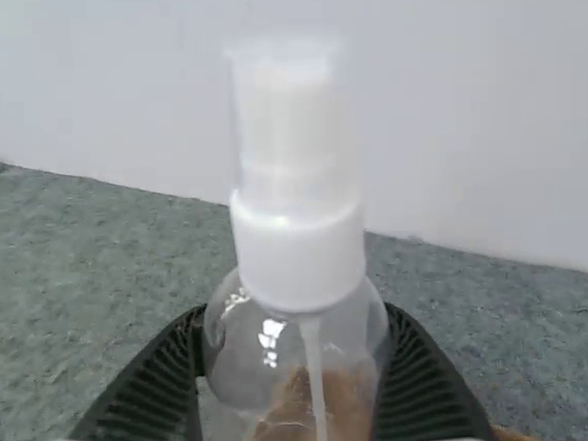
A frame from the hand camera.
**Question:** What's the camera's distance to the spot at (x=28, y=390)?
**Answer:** 28.2 cm.

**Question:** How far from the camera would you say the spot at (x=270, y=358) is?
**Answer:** 10.2 cm.

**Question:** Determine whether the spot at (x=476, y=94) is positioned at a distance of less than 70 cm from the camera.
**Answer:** Yes.

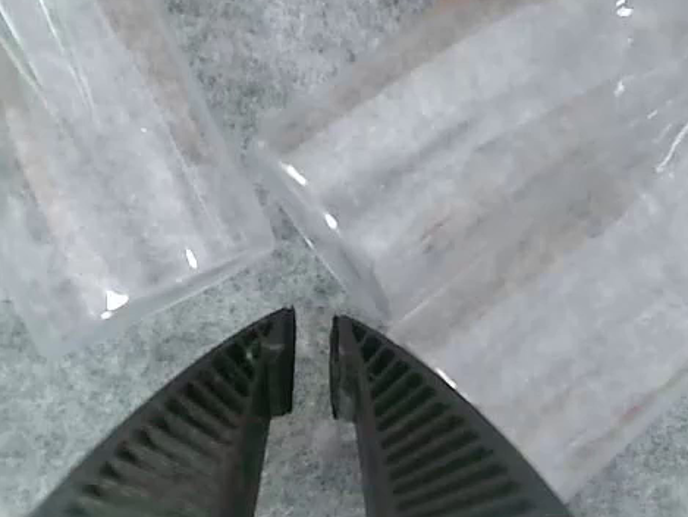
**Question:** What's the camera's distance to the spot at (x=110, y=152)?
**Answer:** 13.3 cm.

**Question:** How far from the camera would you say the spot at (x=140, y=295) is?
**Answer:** 13.2 cm.

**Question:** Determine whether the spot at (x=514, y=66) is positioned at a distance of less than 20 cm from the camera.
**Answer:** Yes.

